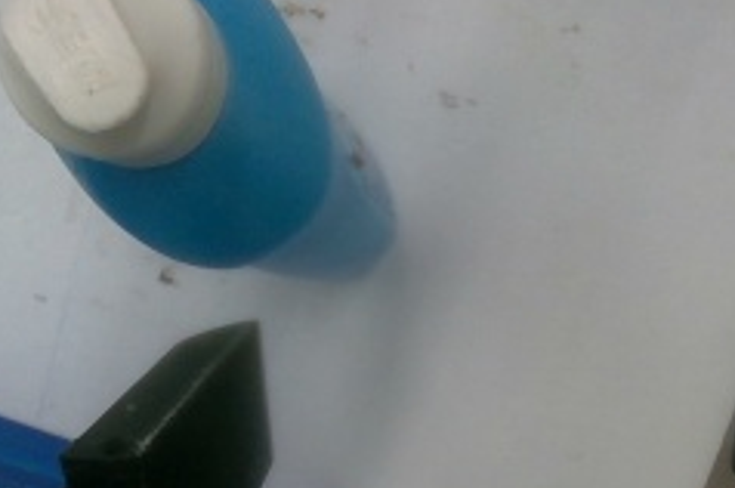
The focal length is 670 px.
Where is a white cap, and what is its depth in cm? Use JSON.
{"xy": [109, 54], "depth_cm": 9.4}
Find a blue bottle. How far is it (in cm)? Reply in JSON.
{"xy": [155, 72], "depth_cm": 9.8}
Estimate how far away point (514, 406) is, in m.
0.299
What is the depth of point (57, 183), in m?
0.290
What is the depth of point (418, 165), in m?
0.288
